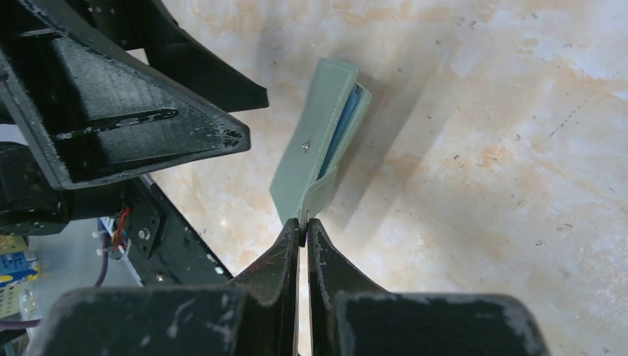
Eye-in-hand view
> What is the true 3D distance from the surface at (x=137, y=44) to the surface at (x=509, y=24)?
0.222 m
> Tell me the distance from the viewpoint to the surface at (x=413, y=33).
0.194 m
> please estimate depth for the surface at (x=266, y=61)
0.264 m
> I'm checking: the surface at (x=509, y=24) further than 0.22 m from the camera?
no
> I'd like to know which is nearer the camera: the surface at (x=212, y=139) or the surface at (x=322, y=89).
the surface at (x=212, y=139)
> What is the depth value of the surface at (x=137, y=44)?
0.208 m
